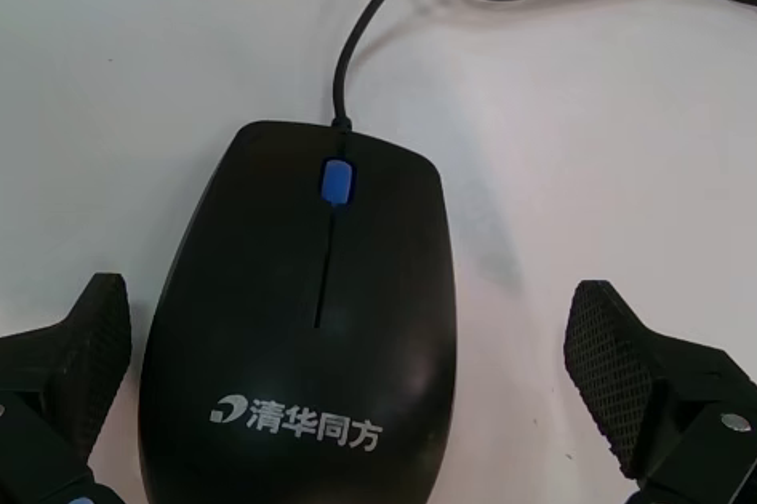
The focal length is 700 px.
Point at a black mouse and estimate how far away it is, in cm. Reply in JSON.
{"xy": [295, 402], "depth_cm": 12.9}
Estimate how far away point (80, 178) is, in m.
0.181
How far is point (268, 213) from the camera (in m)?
0.152
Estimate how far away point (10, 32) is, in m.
0.197
